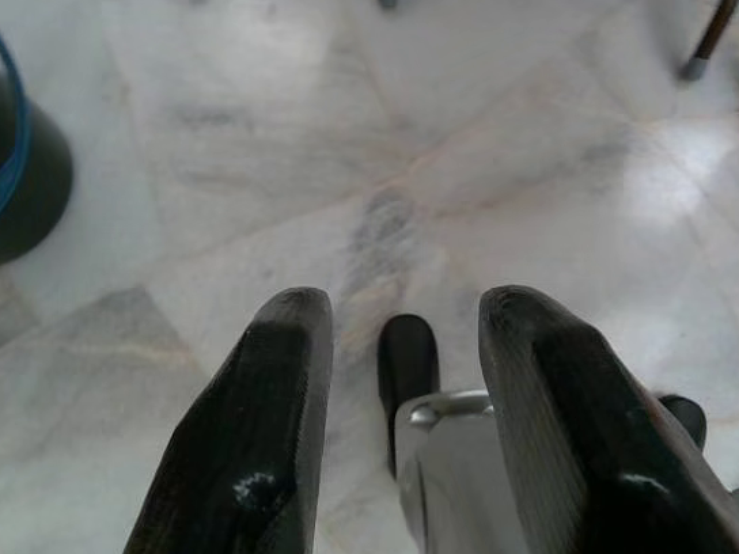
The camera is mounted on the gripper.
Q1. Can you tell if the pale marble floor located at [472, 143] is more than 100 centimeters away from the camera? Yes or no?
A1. no

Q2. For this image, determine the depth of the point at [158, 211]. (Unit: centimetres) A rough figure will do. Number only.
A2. 69

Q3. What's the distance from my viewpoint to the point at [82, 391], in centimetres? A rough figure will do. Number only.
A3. 67

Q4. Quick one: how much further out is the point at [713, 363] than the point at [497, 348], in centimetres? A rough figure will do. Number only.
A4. 58

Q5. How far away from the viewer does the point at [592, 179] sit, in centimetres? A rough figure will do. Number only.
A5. 70

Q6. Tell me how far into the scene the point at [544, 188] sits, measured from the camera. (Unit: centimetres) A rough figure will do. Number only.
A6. 70

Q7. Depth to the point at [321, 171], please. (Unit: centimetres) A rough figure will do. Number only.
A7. 70

